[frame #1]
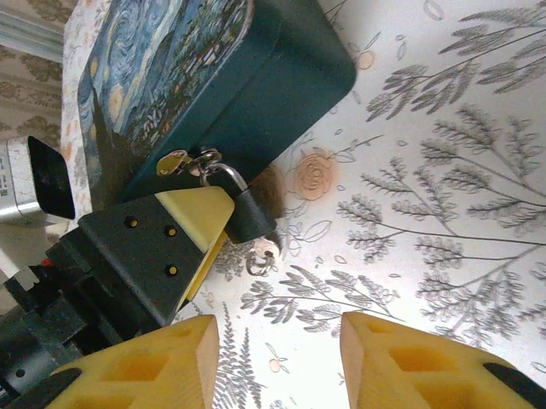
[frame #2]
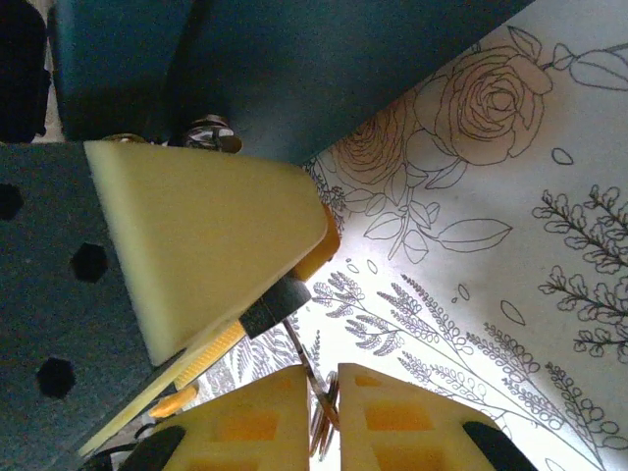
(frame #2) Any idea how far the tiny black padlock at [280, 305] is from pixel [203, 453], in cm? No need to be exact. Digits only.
3
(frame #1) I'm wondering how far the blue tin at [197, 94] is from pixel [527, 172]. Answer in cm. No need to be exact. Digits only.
13
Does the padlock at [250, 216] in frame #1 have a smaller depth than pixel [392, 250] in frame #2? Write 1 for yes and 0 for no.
0
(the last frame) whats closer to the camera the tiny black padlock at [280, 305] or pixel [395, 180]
tiny black padlock at [280, 305]
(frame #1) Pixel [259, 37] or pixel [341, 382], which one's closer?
pixel [259, 37]
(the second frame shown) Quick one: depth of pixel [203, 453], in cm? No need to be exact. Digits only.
6
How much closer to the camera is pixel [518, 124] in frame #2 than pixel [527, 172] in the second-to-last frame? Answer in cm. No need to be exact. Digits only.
4
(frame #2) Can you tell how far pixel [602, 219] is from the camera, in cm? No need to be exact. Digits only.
7
